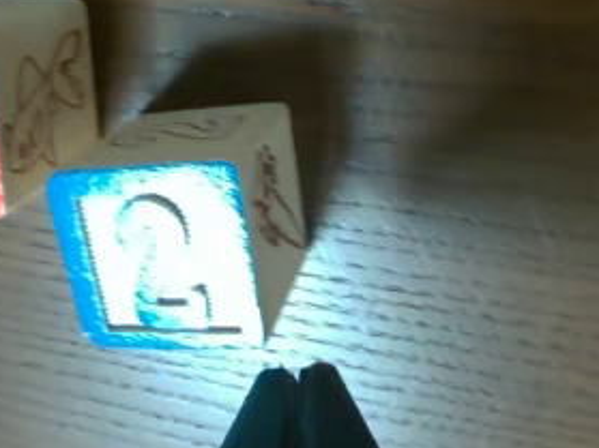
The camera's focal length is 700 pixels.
3D distance between the point at (529,367) and the point at (295,146): 5.8 cm
the point at (402,224) distance to camera: 12.3 cm
true distance the point at (595,444) to the point at (374,170): 6.6 cm
viewer distance to the point at (529,367): 12.9 cm
